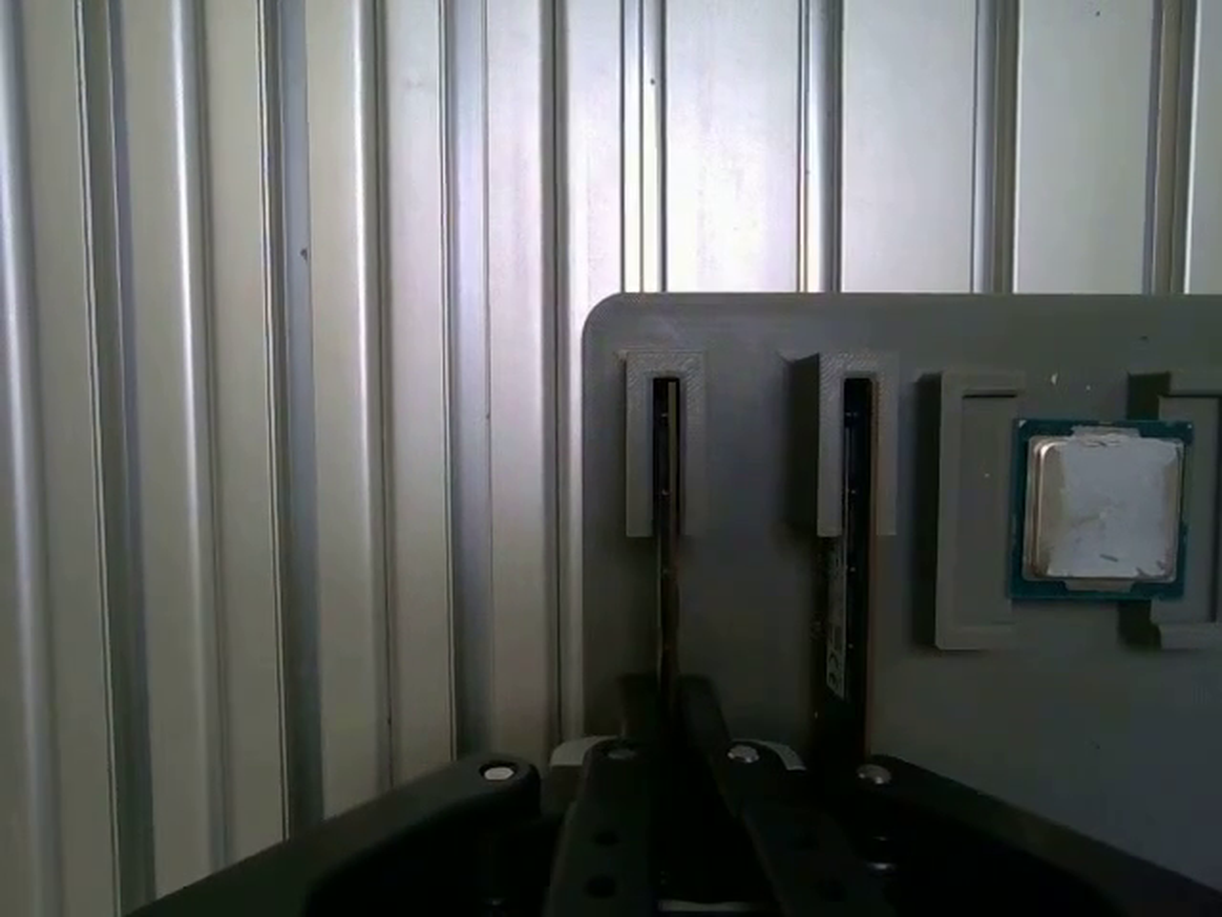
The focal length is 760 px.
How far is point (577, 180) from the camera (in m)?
0.167
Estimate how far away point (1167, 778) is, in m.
0.168
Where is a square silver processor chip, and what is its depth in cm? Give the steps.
Location: (1104, 486)
Endpoints: (1099, 584), (1107, 427)
Apparent size = √((1107 − 1099)² + (584 − 427)²) = 157 px
Real size ≈ 3.2 cm
Depth = focal length × real size ÷ apparent size = 760 × 3.2 ÷ 157 = 15.5 cm
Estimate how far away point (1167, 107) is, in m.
0.167
